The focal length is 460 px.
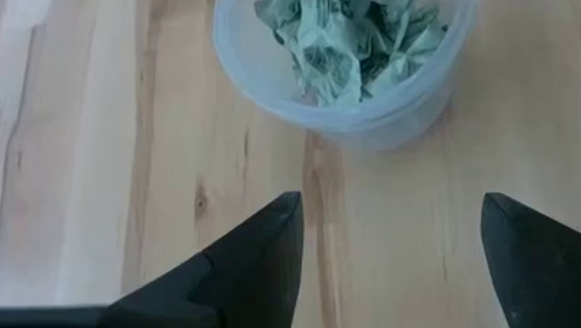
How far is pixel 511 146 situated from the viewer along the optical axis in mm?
216

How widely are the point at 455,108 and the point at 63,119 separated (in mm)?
253

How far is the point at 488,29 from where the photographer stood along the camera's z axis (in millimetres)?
237

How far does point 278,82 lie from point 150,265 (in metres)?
0.141

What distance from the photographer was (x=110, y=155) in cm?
30.4

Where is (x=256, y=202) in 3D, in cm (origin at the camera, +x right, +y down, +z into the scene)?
(-1.7, 2.1, 25.8)

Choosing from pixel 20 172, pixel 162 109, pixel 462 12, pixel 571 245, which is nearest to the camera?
pixel 571 245

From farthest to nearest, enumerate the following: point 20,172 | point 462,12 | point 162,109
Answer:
1. point 20,172
2. point 162,109
3. point 462,12

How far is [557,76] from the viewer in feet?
0.711

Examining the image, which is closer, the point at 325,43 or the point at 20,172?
the point at 325,43

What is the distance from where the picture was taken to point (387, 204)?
23.2 cm

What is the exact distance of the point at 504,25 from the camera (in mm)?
234

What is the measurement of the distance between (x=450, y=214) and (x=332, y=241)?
6.0 centimetres

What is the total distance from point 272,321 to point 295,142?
18.1 cm

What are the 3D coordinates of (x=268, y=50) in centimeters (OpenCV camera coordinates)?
(-0.9, -4.8, 19.5)

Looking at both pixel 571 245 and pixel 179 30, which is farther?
pixel 179 30

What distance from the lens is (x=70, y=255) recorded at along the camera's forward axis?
29.2cm

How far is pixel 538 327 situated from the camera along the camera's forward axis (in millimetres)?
77

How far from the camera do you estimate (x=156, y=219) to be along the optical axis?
0.913ft

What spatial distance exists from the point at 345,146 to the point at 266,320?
17.6cm

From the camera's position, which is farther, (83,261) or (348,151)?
(83,261)

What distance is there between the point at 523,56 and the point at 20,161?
0.318 m

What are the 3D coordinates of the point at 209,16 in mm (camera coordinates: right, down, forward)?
(-53, -97, 309)
